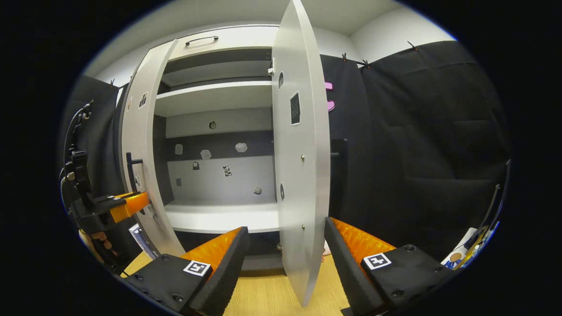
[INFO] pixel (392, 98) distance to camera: 43.7 centimeters.
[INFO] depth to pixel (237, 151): 36.9 centimeters.
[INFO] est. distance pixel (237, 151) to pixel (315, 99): 31.6 centimeters.
